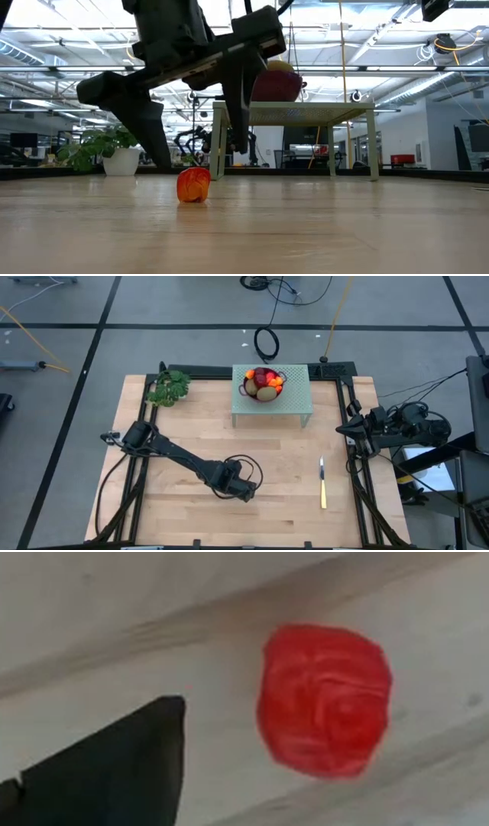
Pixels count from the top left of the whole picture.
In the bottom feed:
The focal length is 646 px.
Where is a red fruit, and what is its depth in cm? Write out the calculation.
Position in the image: (325, 702)
Edge pixels: (315, 777), (333, 625)
Size in the image = sqrt((333 - 315)**2 + (777 - 625)**2) = 153 px
Real size ~ 2.8 cm
Depth = focal length * real size / size in the image = 646 * 2.8 / 153 = 11.8 cm
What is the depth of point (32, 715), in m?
0.13
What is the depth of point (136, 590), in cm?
12.7
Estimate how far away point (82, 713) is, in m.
0.13
